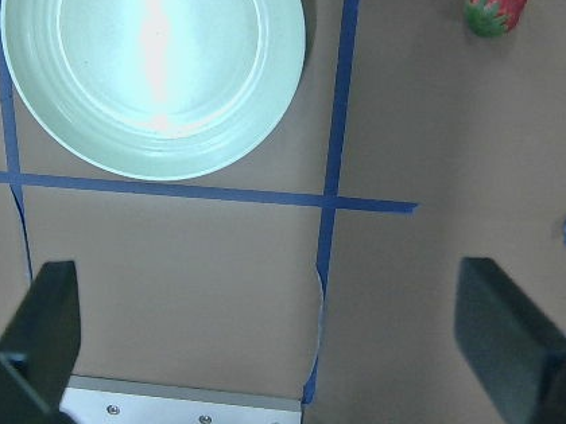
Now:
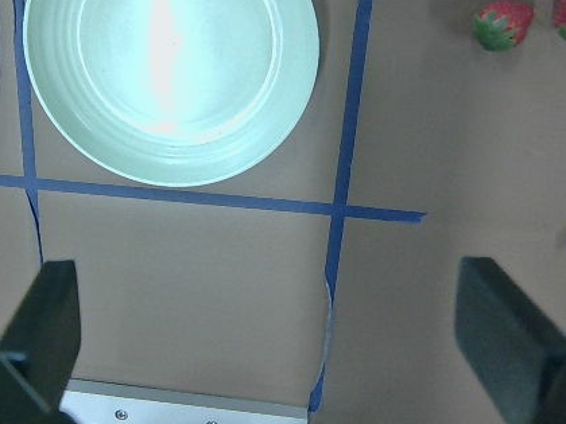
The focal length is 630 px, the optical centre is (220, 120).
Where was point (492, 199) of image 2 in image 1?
[486, 188]
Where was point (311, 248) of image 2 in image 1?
[302, 240]
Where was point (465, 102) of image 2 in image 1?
[457, 90]
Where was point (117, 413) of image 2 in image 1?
[109, 408]
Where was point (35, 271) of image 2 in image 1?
[25, 268]
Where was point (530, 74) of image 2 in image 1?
[524, 60]
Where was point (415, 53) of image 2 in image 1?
[405, 39]
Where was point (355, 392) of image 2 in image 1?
[349, 384]
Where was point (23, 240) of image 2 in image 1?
[9, 236]
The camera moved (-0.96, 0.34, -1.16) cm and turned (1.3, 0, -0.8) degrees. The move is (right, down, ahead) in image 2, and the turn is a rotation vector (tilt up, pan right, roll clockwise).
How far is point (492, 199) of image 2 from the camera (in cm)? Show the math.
In image 1: (486, 188)
Lens distortion: small
Without the rotation = (486, 188) rotated by (-1.3, 0, 0.8) degrees = (486, 206)
Parallax in y = 206 - 199 = 7 px, too small to triangulate
Depth ≈ 45.4 cm
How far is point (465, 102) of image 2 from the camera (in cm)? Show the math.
In image 1: (457, 90)
Lens distortion: small
Without the rotation = (457, 90) rotated by (-1.3, 0, 0.8) degrees = (457, 108)
Parallax in x = 457 - 465 = -8 px, too small to triangulate
Depth ≈ 43.2 cm
